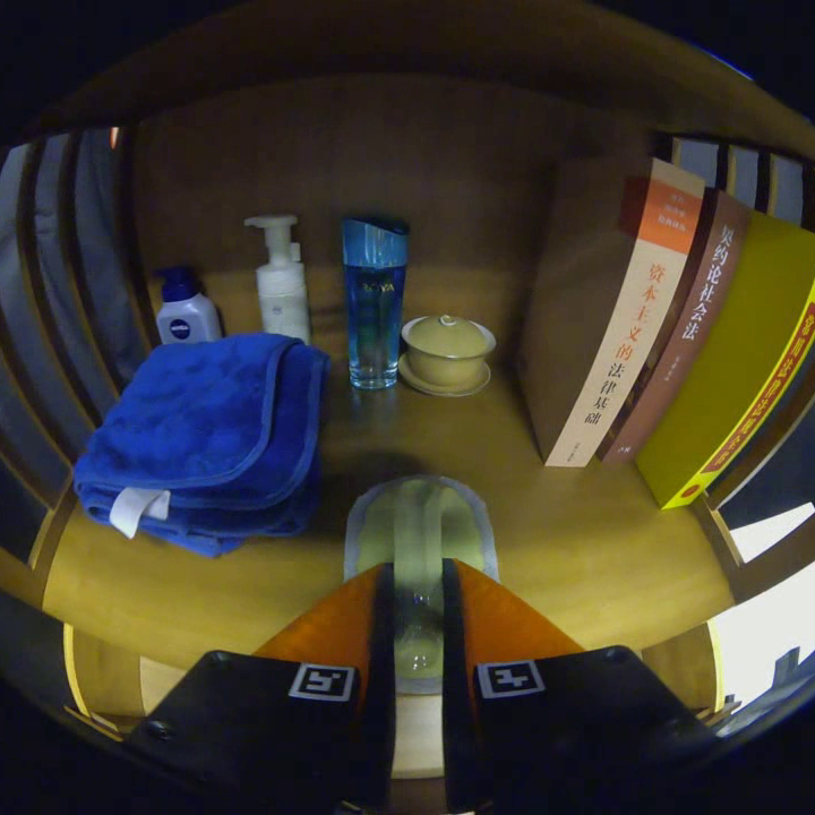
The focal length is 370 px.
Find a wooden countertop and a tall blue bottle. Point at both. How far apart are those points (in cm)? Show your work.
Wooden countertop: at (585, 545), depth ≈ 23.3 cm
Tall blue bottle: at (374, 302), depth ≈ 28.8 cm
Gap in the image plane ≈ 26.5 cm
Depth gap = 28.8 − 23.3 = 5.5 cm
Distance = √(gap in the image plane² + depth gap²) = √(26.5² + 5.5²) = 27.1 cm
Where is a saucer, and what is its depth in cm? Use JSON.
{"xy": [451, 391], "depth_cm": 34.1}
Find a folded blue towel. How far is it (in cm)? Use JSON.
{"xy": [206, 437], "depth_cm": 20.1}
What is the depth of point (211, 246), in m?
0.280
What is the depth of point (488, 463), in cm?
29.2
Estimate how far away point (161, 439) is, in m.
0.196
